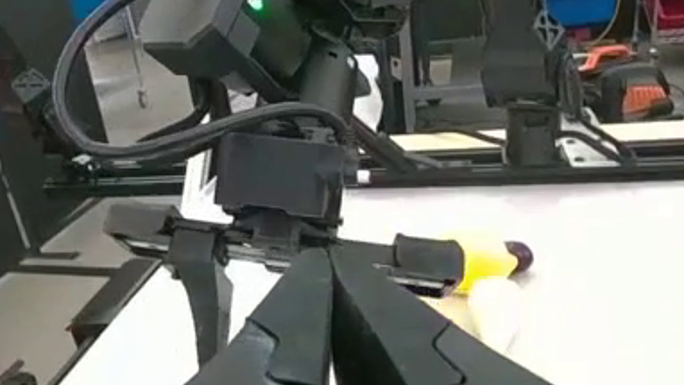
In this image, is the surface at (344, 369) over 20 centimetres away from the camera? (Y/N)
N.
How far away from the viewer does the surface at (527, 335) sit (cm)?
42.1 centimetres.
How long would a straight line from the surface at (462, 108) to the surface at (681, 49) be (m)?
1.768 metres.
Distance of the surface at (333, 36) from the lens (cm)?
33.2 centimetres.
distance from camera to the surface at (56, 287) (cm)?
218.0 centimetres.
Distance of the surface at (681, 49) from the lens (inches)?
146.9 inches.
